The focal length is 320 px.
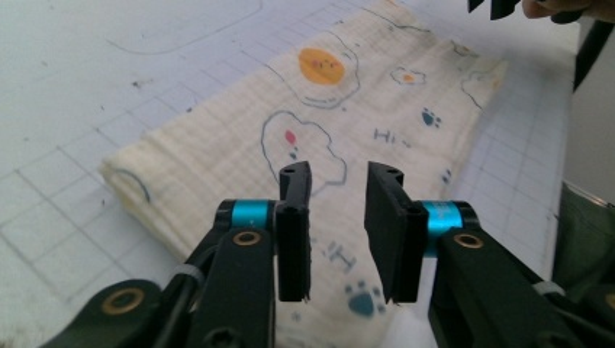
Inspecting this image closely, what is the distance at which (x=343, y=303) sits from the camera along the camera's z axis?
0.454 ft

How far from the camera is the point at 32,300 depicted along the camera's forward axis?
11.8cm

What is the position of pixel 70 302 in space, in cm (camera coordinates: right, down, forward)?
(-9.1, 4.9, 11.9)

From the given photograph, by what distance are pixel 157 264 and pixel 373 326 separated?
0.096 metres

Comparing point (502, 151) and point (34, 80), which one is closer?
point (34, 80)

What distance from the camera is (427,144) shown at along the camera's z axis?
0.214m

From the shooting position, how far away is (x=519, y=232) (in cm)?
18.2

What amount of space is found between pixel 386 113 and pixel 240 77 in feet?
0.352

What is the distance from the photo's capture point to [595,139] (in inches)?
29.01

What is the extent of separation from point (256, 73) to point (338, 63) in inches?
2.77

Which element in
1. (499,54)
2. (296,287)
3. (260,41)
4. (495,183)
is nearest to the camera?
(296,287)

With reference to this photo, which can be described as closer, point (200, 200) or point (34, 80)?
point (200, 200)

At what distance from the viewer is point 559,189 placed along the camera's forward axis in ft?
0.695

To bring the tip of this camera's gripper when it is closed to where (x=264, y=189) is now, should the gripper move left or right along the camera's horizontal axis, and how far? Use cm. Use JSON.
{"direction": "left", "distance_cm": 3.2}

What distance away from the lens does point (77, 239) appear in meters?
0.134

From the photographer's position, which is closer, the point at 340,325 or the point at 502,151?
the point at 340,325

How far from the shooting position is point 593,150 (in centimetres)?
75.1

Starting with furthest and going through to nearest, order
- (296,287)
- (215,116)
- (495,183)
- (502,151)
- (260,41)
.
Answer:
(260,41), (502,151), (495,183), (215,116), (296,287)

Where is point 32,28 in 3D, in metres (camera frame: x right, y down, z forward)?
(-0.189, -0.100, 0.215)

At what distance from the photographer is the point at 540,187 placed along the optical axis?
20.9cm

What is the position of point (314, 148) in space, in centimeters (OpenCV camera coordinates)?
(0.4, -1.6, 19.2)

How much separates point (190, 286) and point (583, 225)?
1.277 feet

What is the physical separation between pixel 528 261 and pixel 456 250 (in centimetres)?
14.4

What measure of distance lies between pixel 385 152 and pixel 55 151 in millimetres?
182

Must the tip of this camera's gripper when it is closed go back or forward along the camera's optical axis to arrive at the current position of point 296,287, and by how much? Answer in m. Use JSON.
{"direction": "back", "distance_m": 0.032}

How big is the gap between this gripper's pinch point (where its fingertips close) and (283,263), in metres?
0.041

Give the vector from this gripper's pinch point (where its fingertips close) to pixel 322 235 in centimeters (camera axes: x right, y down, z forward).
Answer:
(-0.2, 2.3, 4.4)
